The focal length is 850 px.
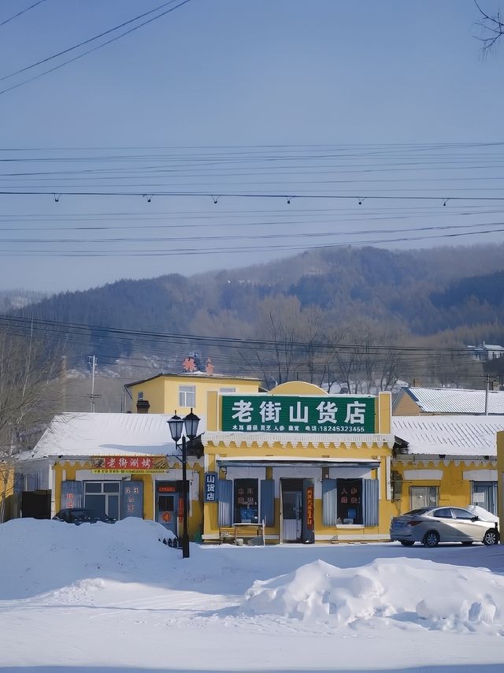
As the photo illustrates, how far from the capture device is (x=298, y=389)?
119ft

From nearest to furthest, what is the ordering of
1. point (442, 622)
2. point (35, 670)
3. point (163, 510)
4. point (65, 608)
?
point (35, 670) → point (442, 622) → point (65, 608) → point (163, 510)

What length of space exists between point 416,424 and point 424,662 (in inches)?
1255

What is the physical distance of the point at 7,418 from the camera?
39.3m

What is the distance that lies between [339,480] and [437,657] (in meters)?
25.2

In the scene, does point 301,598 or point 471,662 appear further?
point 301,598

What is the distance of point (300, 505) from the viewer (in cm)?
3544

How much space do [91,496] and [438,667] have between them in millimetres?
28069

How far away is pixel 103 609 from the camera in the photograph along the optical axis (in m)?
15.1

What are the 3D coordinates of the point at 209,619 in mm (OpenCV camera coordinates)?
(-684, 4512, 13562)

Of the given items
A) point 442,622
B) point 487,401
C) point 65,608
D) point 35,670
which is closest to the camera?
point 35,670

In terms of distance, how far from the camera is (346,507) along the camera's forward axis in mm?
35656

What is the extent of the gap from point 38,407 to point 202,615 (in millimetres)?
33224

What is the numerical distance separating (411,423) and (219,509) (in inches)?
465

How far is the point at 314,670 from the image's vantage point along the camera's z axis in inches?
392

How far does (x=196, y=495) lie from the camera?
35906mm

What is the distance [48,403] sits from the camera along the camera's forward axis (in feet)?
153

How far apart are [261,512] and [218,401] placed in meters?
4.92

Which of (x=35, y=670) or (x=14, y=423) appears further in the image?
(x=14, y=423)

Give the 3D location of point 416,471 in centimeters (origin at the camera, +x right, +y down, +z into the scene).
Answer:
(713, 584, 3678)

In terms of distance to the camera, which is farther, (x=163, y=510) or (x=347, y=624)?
(x=163, y=510)

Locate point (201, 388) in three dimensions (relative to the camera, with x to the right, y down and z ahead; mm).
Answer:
(-3169, 3267, 53094)

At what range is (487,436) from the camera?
39562 mm
